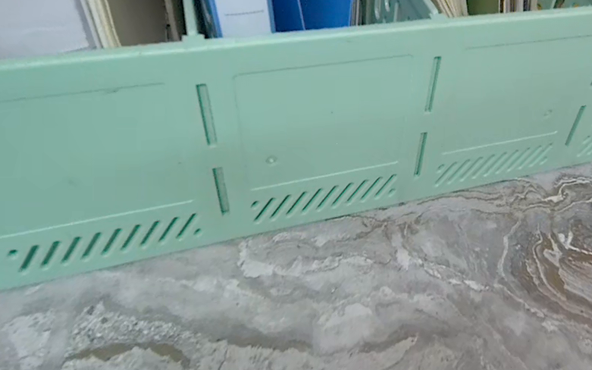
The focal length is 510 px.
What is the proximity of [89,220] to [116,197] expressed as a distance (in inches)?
0.55

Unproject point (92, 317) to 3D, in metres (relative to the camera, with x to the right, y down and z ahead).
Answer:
(-0.070, 0.044, 0.215)

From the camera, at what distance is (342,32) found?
0.165 meters

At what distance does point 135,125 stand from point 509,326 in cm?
15.4

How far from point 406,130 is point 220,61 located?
0.242 ft

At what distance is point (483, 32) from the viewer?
0.170 m

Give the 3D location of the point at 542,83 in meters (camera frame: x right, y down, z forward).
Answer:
(0.101, -0.039, 0.191)

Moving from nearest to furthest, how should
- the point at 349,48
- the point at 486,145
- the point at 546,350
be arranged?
the point at 349,48 → the point at 546,350 → the point at 486,145

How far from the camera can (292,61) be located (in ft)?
0.552

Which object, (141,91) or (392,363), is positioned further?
(392,363)

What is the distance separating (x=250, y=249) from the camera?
0.751ft

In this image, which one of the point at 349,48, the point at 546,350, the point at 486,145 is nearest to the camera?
the point at 349,48

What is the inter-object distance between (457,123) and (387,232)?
0.058 metres

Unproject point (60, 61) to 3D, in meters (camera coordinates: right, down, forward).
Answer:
(-0.062, -0.033, 0.160)

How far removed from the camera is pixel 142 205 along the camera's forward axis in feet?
0.667

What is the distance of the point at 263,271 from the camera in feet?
0.729

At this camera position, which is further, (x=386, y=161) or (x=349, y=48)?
(x=386, y=161)

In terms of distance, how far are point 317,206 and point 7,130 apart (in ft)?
0.340

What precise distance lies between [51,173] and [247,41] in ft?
0.243

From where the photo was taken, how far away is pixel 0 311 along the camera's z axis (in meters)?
0.220

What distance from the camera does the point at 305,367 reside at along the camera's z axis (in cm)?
19.6

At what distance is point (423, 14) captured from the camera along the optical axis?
0.595 feet

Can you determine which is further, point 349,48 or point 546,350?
point 546,350
